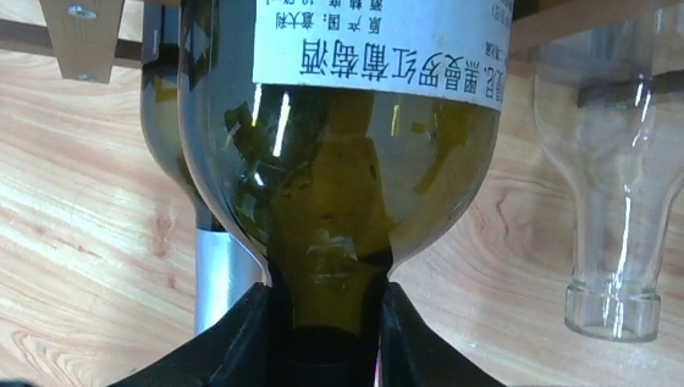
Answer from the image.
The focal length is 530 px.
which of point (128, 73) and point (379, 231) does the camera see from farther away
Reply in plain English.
Point (128, 73) is the more distant one.

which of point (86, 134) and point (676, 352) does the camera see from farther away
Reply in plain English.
Point (86, 134) is the more distant one.

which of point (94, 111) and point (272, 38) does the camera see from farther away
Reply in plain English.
Point (94, 111) is the more distant one.

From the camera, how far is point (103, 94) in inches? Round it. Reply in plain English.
Somewhere near 14 in.

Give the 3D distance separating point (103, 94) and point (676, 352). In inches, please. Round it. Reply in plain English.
Approximately 14 in.

